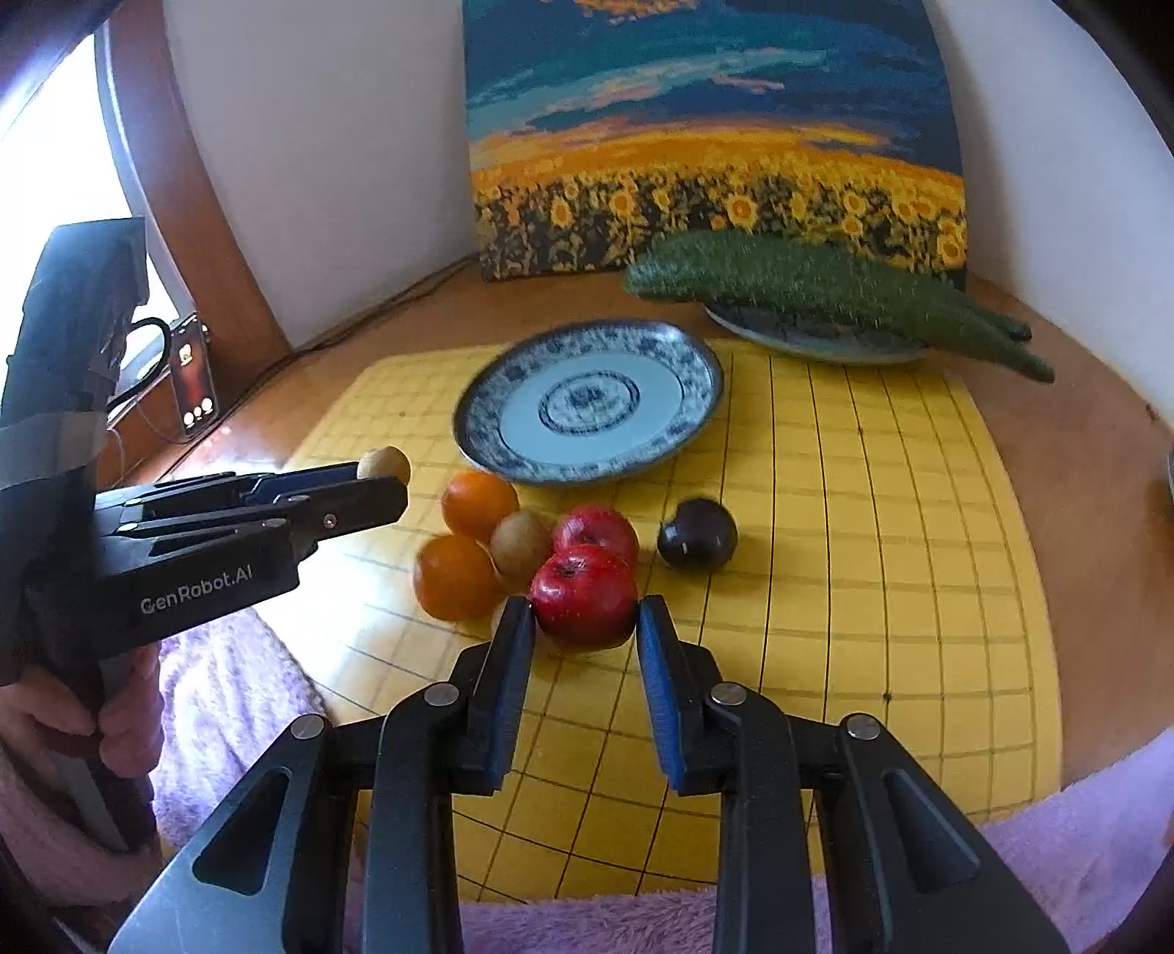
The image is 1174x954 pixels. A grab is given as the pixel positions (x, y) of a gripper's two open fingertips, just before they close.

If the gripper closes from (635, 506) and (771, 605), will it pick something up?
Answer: Yes

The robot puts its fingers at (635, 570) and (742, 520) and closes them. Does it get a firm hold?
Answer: Yes

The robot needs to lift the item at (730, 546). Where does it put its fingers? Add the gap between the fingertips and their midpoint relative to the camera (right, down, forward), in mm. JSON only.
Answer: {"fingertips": [[632, 553], [765, 551]], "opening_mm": 52, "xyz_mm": [42, 23, 167]}

